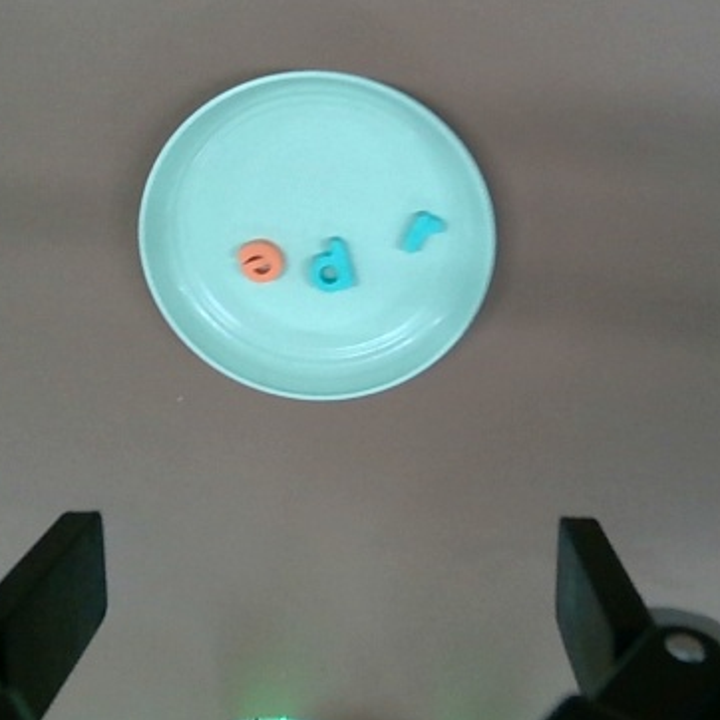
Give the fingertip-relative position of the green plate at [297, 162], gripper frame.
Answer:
left by 3.8 cm, up by 7.9 cm and forward by 28.2 cm
